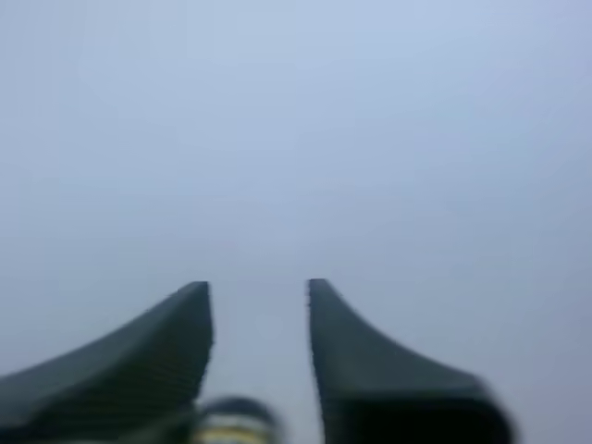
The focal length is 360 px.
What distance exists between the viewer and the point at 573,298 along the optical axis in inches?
11.14

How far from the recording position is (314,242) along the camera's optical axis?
28.7cm

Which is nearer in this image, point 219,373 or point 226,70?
point 226,70

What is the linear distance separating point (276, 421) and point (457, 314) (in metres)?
0.182

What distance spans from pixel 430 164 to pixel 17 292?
359mm

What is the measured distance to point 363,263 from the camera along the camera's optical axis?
0.286 m

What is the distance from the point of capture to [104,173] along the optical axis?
0.289 meters

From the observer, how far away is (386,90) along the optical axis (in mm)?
276

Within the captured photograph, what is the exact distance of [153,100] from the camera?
0.282 meters

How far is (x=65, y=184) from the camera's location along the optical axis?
0.290 m

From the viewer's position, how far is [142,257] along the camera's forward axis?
0.291m

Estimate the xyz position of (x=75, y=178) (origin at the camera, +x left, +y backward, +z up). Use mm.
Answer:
(185, -290, 35)

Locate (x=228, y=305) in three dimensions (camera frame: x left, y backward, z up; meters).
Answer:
(0.061, -0.293, -0.069)

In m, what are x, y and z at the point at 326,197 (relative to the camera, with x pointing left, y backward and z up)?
(-0.019, -0.284, 0.018)

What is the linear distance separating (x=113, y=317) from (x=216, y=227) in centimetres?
12.1

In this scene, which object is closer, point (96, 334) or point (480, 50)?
point (480, 50)

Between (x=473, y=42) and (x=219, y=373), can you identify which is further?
(x=219, y=373)

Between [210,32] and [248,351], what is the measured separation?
0.259 meters

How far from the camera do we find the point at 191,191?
28.8 cm

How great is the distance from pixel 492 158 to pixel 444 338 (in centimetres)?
14.6

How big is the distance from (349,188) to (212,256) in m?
0.122
